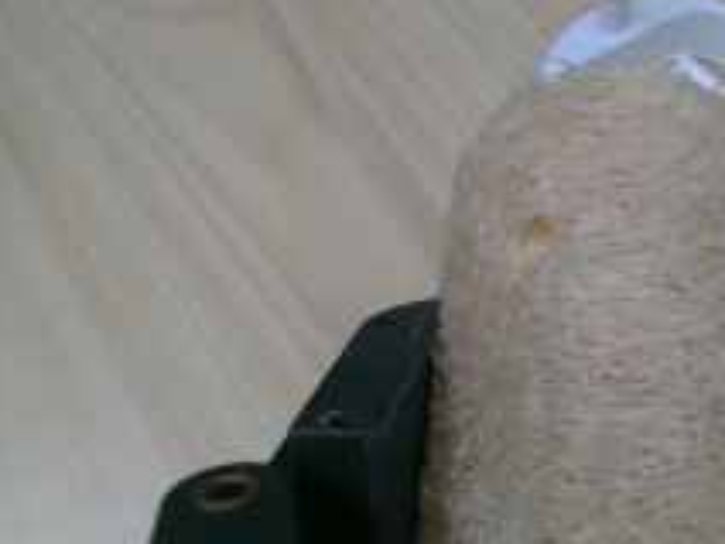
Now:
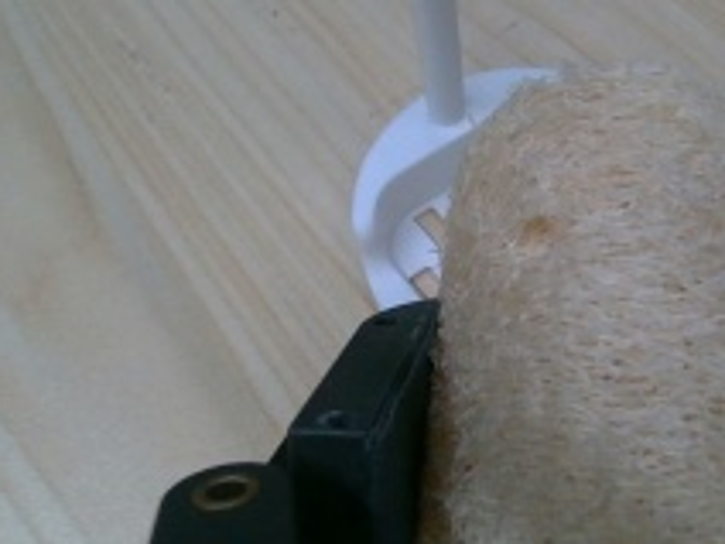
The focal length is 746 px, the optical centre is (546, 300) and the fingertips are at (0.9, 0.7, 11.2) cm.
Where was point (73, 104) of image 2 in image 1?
[296, 11]
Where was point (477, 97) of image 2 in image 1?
[638, 14]
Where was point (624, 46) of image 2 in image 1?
out of view
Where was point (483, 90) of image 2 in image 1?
[644, 9]
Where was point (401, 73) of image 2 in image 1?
[562, 2]
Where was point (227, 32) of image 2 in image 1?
out of view
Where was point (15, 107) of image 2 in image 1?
[251, 12]
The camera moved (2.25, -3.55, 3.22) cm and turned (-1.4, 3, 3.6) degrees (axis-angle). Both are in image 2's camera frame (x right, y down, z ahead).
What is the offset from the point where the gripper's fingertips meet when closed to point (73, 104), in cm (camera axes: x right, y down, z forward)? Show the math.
Same point in image 1: (296, 11)
Lens distortion: small
Corrected for the turn = (296, 11) rotated by (1.4, -3, -3.6) degrees = (230, 2)
Parallax in x = 230 - 73 = 157 px
Pixels from centre = 230 - 546 = -316 px
Depth = (focal length * move right - pixels from centre * move ahead) / parallax = (746 * 2.25 - (-316) * 3.22) / 157 = (1678.5 - (-1017.52)) / 157 = 2696.02 / 157 = 17.2 cm
Right of the camera = (x - centre x) * depth / focal length = (73 - 546) * 17.2 / 746 = -10.9 cm
Down from the camera = (y - centre y) * depth / focal length = (104 - 300) * 17.2 / 746 = -4.5 cm
From the fingertips = (right, down, depth) - fingertips = (-10.9, -4.5, 17.2) - (0.9, 0.7, 11.2) = (-11.8, -5.2, 6.0) cm
If I closed now, would that point be between the fingertips? no
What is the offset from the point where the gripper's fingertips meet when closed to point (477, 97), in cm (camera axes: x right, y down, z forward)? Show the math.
Same point in image 1: (638, 14)
Lens distortion: small
Corrected for the turn = (638, 14) rotated by (1.4, -3, -3.6) degrees = (581, -10)
Parallax in y = -10 - 97 = -107 px
Pixels from centre = -10 - 300 = -310 px
Depth = (focal length * move down - pixels from centre * move ahead) / parallax = (746 * (-3.55) - (-310) * 3.22) / (-107) = (-2648.3 - (-998.2)) / (-107) = -1650.1 / (-107) = 15.4 cm
Right of the camera = (x - centre x) * depth / focal length = (477 - 546) * 15.4 / 746 = -1.4 cm
Down from the camera = (y - centre y) * depth / focal length = (97 - 300) * 15.4 / 746 = -4.2 cm
From the fingertips = (right, down, depth) - fingertips = (-1.4, -4.2, 15.4) - (0.9, 0.7, 11.2) = (-2.3, -4.9, 4.2) cm
If I closed now, would that point be between the fingertips? no
